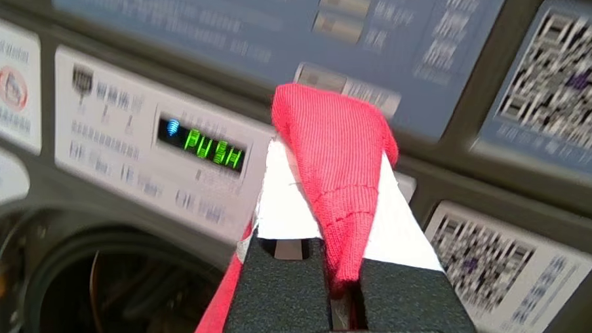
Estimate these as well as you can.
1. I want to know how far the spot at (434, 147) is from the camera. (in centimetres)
26 centimetres
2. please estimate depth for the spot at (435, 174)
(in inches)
10 inches
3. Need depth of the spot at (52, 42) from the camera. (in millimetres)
310 millimetres
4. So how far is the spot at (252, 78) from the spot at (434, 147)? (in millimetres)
122 millimetres
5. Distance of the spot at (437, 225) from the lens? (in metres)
0.28 metres
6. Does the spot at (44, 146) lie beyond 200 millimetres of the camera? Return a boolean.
True
